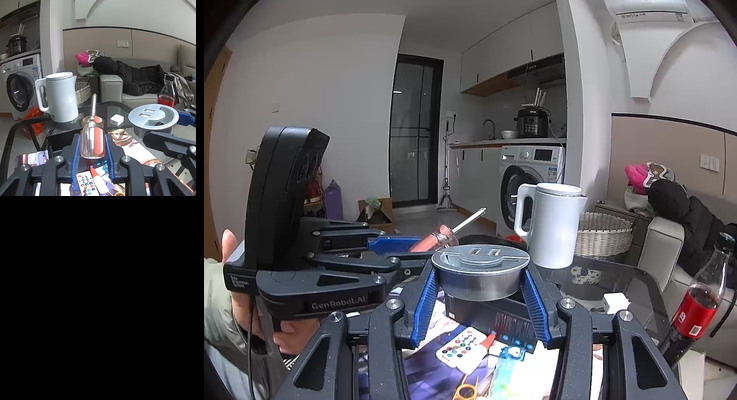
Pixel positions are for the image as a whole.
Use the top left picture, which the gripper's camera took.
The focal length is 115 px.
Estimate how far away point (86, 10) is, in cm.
125.1
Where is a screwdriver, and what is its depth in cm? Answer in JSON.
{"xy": [93, 138], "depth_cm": 10.6}
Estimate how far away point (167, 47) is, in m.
1.43
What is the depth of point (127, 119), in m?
0.54
